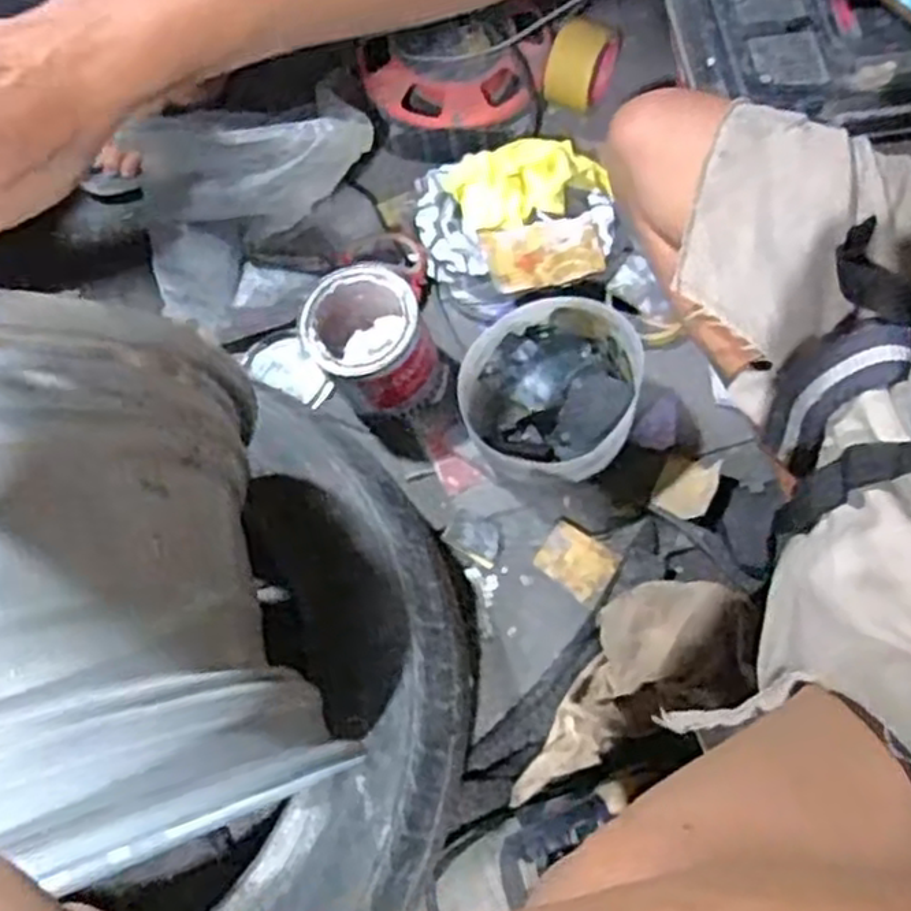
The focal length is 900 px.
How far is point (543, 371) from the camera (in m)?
0.80
